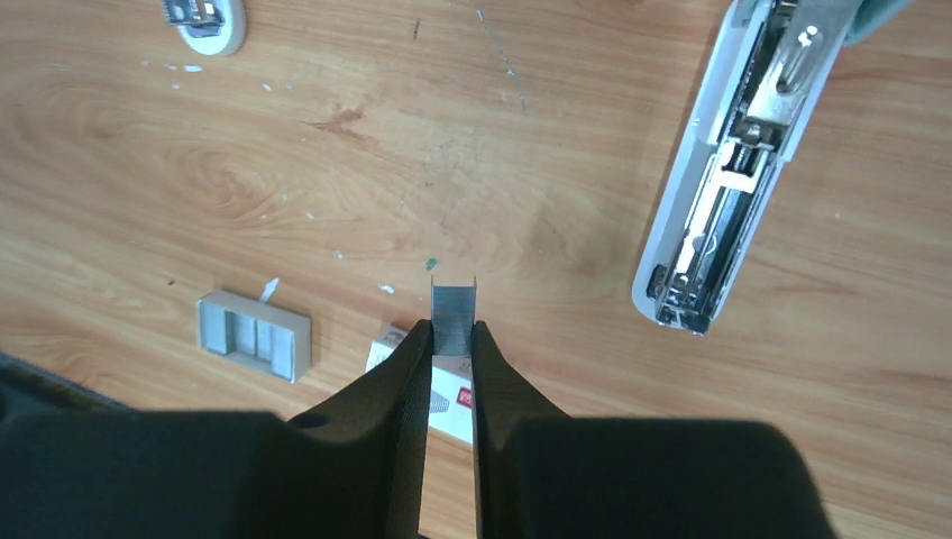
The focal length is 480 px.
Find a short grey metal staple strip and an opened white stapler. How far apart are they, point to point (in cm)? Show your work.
Short grey metal staple strip: at (455, 318), depth ≈ 14.1 cm
Opened white stapler: at (731, 157), depth ≈ 12.9 cm
Offset across the image ≈ 8.7 cm
Depth offset = 14.1 - 12.9 = 1.2 cm
Total distance = √(offset across the image² + depth offset²) = √(8.7² + 1.2²) = 8.8 cm
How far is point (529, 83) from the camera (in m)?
0.164
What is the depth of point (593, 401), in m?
0.198
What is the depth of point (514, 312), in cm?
19.5
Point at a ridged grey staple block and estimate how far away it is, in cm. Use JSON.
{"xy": [255, 335], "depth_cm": 23.3}
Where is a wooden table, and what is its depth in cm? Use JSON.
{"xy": [505, 135], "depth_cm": 17.3}
